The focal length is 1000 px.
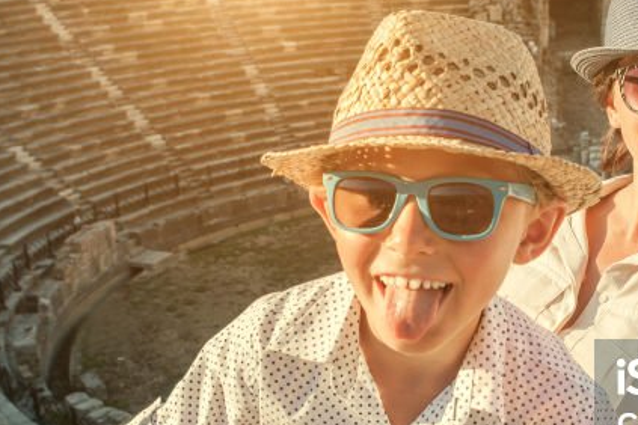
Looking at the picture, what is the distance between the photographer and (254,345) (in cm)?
213

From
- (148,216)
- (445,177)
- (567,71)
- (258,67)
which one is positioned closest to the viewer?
(445,177)

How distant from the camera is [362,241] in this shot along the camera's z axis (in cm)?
198

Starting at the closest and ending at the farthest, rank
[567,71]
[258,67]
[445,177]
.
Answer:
[445,177], [258,67], [567,71]

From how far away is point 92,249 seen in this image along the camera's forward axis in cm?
1263

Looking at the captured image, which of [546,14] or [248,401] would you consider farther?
[546,14]

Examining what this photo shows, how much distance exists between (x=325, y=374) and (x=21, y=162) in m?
12.7

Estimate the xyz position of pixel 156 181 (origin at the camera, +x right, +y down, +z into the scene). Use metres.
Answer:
(-2.25, -0.43, 14.47)

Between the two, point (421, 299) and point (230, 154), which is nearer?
point (421, 299)

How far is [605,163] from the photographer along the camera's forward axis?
145 inches

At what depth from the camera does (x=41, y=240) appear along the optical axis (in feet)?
41.9

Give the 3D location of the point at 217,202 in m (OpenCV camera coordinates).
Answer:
(-1.39, -0.13, 14.34)

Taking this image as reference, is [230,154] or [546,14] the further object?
[546,14]

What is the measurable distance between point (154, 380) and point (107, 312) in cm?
199

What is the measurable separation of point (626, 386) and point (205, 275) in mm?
10662

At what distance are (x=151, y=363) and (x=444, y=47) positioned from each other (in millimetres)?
9115

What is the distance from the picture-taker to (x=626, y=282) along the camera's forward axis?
288cm

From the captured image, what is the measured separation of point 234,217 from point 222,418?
483 inches

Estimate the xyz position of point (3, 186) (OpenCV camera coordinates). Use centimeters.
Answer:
(-403, -34, 1355)

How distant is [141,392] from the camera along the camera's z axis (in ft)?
33.1

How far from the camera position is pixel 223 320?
1157 cm

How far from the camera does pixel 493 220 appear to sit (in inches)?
76.2

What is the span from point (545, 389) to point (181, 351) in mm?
9075
